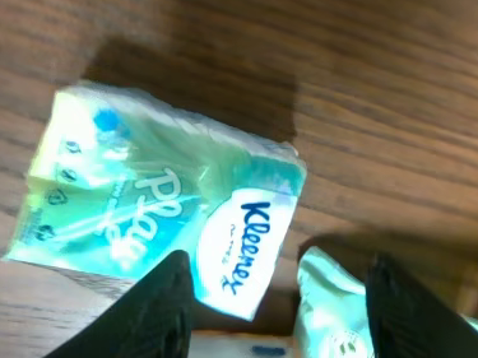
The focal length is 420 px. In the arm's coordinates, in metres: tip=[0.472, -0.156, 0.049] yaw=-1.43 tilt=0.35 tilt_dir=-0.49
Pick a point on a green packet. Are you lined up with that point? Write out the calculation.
Green packet: pixel (154, 181)
Where the gripper would land: (257, 238)
Gap right in the image ≈ -0.027 m
Gap up in the image ≈ 0.018 m
Image right, in the arm's axes = (cos(yaw), sin(yaw)) = (cos(-1.43), sin(-1.43)) = (0.140, -0.990)
Image up, in the arm's axes = (-sin(yaw), cos(yaw)) = (0.990, 0.140)
Move = gap right × image right + gap up × image up = -0.027 × (0.140, -0.990) + 0.018 × (0.990, 0.140) = (0.014, 0.029) m
New position = tip + move = (0.472, -0.156) + (0.014, 0.029) = (0.486, -0.127) m
Distance to move = √(0.014² + 0.029²) = 0.032 m
Lined up (within 0.02 m)? 0.032 ≥ 0.02, so no
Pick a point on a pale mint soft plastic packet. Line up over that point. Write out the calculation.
Pale mint soft plastic packet: pixel (333, 336)
Where the gripper would land: (257, 238)
Gap right in the image ≈ 0.028 m
Gap up in the image ≈ -0.043 m
Image right, in the arm's axes = (cos(yaw), sin(yaw)) = (cos(-1.43), sin(-1.43)) = (0.140, -0.990)
Image up, in the arm's axes = (-sin(yaw), cos(yaw)) = (0.990, 0.140)
Move = gap right × image right + gap up × image up = 0.028 × (0.140, -0.990) + (-0.043) × (0.990, 0.140) = (-0.039, -0.034) m
New position = tip + move = (0.472, -0.156) + (-0.039, -0.034) = (0.433, -0.190) m
Distance to move = √((-0.039)² + (-0.034)²) = 0.052 m
Lined up before moving (within 0.02 m)? 0.052 ≥ 0.02, so no
